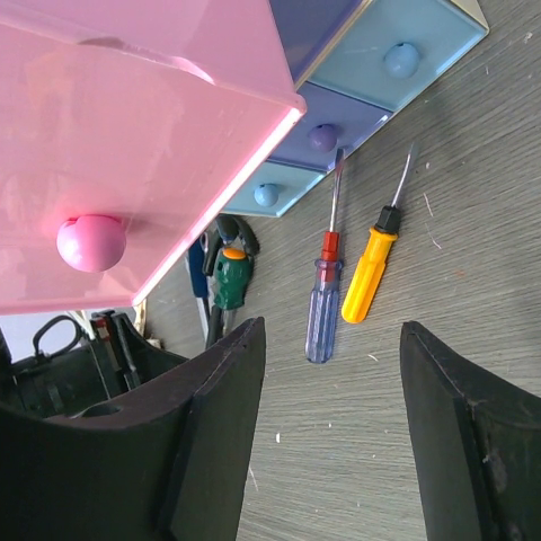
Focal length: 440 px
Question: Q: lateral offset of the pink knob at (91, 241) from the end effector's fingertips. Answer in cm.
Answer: Left by 7.1 cm

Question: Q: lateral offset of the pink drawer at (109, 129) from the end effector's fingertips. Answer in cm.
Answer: Left by 5.0 cm

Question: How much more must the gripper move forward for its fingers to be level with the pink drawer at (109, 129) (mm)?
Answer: 9 mm

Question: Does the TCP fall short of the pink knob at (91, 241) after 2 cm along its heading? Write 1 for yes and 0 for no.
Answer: 0

